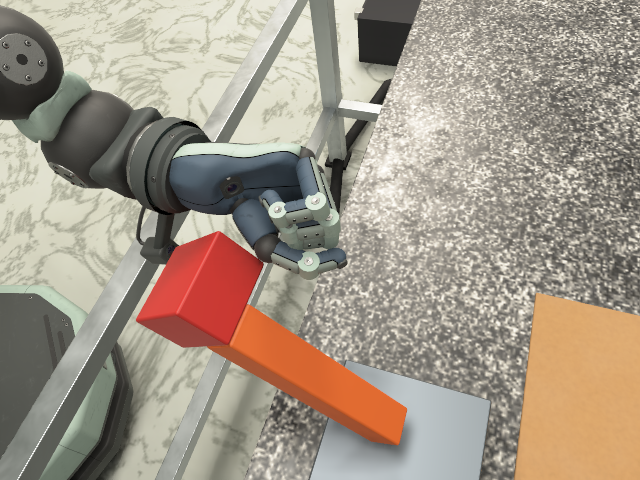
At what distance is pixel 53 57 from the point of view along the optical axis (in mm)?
313

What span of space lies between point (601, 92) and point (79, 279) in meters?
1.376

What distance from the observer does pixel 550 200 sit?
1.930 ft

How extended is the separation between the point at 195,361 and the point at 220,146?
107.6cm

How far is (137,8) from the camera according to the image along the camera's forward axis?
222.3 cm

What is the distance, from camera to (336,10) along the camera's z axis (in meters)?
2.063

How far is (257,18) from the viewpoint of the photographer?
208.9 cm

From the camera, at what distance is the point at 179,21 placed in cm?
213.5

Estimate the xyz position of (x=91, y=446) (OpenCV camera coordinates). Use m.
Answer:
(-0.476, 0.430, 1.046)

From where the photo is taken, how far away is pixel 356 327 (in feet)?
1.727

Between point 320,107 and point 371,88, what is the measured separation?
19.8 centimetres

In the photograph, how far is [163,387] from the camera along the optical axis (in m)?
1.261

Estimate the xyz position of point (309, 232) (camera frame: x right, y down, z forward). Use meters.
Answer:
(-0.006, -0.005, 0.304)

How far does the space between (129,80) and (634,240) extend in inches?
73.91

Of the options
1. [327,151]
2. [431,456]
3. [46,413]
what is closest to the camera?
[431,456]

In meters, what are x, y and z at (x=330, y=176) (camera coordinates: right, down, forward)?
(0.033, -0.200, 1.582)

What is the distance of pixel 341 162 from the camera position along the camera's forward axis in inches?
61.67

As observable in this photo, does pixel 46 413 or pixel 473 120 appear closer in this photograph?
pixel 46 413

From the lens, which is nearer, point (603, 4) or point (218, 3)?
point (603, 4)

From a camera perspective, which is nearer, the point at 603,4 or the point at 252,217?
the point at 252,217

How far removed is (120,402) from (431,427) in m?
0.938

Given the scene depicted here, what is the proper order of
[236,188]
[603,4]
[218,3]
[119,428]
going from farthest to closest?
[218,3], [119,428], [603,4], [236,188]

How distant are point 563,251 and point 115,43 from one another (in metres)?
2.082
